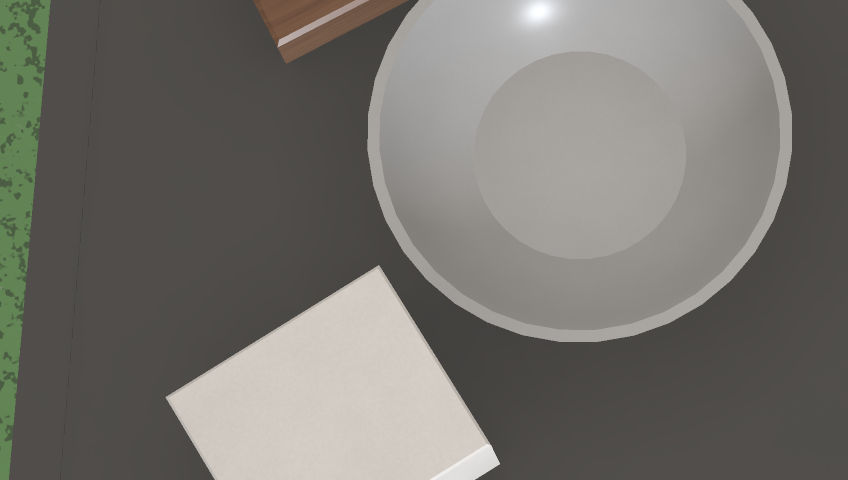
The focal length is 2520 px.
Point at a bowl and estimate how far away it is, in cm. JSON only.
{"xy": [579, 156], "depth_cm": 65.5}
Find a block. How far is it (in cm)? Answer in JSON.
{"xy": [335, 400], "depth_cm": 59.5}
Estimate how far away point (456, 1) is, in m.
0.641
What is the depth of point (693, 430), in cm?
64.5
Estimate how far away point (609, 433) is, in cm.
64.6
